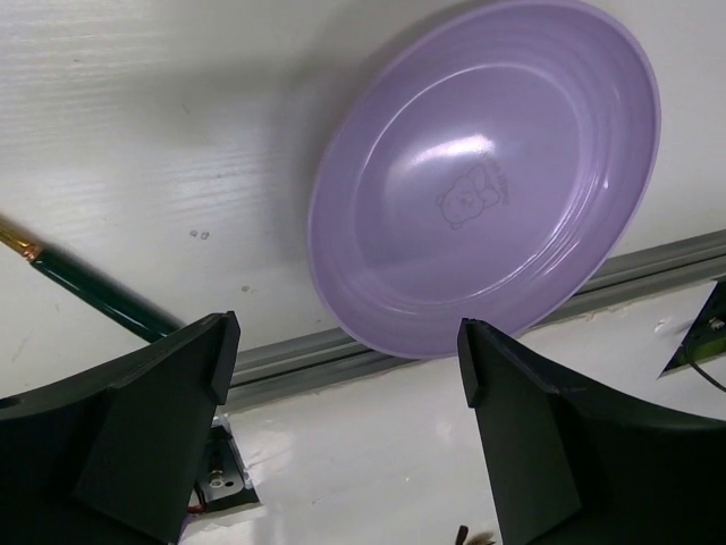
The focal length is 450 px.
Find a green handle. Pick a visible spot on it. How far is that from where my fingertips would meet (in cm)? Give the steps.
Where the fingertips would meet: pixel (344, 326), depth ≈ 14.9 cm
Green handle: pixel (86, 284), depth ≈ 20.5 cm
Forward = object depth − fingertip depth = 20.5 − 14.9 = 5.6 cm
Right of the fingertips ≈ -12.2 cm
Down from the fingertips ≈ -1.3 cm
Straight-line distance = √(forward² + right² + down²) = √(5.6² + (-12.2)² + (-1.3)²) = 13.5 cm
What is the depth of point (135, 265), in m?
0.214
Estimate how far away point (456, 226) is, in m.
0.255
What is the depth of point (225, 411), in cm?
28.5
